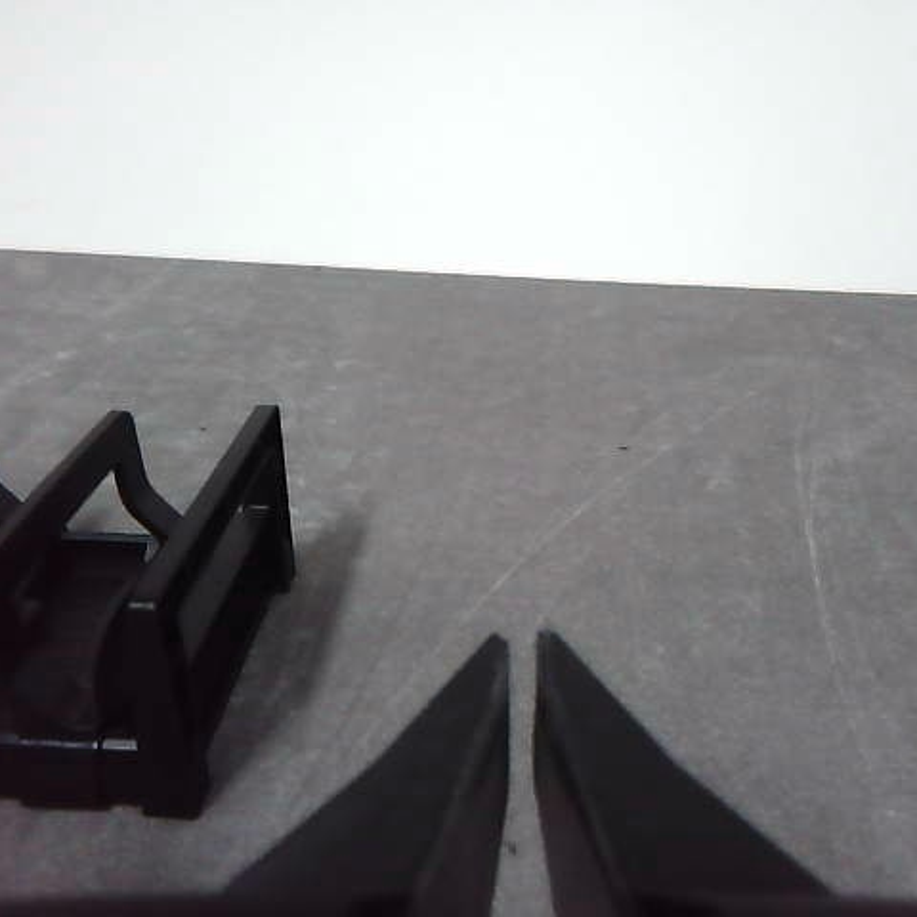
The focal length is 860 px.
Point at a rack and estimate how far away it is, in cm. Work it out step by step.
Location: (104, 629)
Edge pixels: (90, 807), (95, 425)
Span in the image = sqrt((95 - 90)^2 + (807 - 425)^2) = 382 px
Real span: about 12.3 cm
Distance = focal length * real span / span in the image = 860 * 12.3 / 382 = 27.7 cm
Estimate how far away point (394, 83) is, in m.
0.657
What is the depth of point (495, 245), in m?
0.715
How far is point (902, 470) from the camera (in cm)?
46.3
